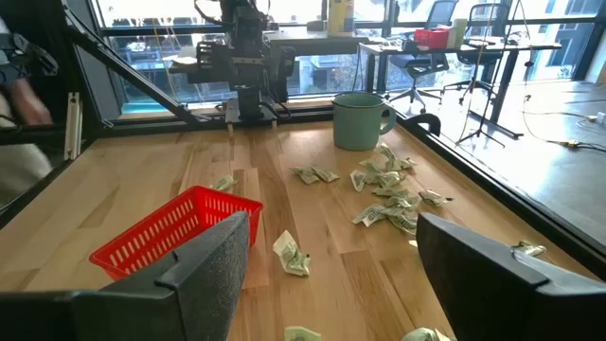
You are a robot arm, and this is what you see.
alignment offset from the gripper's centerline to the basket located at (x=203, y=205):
left 15.2 cm; down 13.3 cm
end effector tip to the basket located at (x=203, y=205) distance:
34.5 cm
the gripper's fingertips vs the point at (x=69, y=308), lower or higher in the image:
higher
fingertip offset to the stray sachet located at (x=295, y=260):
left 2.5 cm; down 17.8 cm; forward 21.8 cm
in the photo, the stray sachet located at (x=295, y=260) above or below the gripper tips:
below
